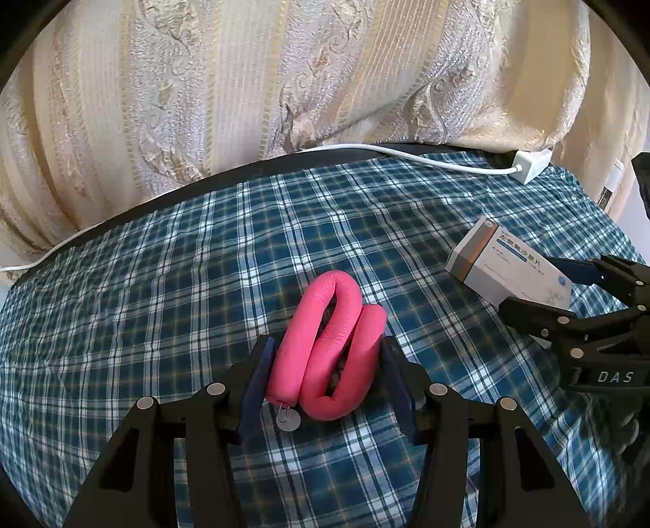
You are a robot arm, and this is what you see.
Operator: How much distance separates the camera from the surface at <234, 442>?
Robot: 6.2 cm
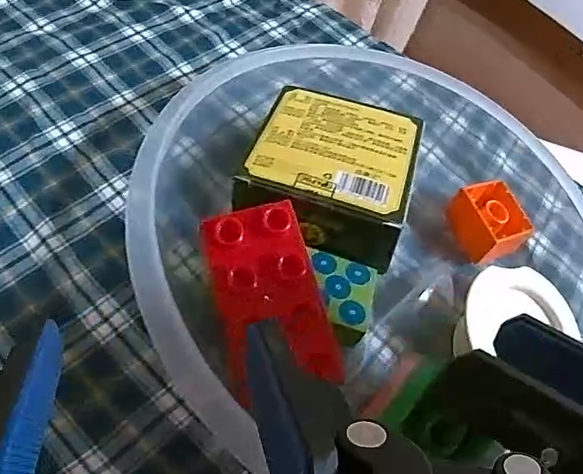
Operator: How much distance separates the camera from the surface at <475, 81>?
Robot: 187.8 cm
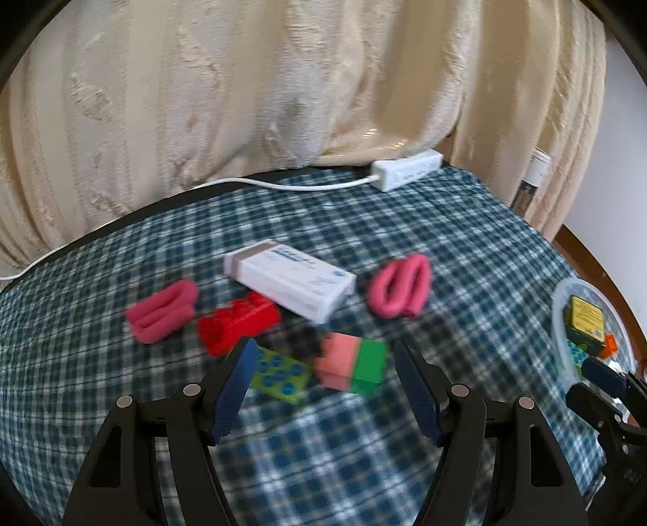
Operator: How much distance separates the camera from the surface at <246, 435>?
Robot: 14.4 cm
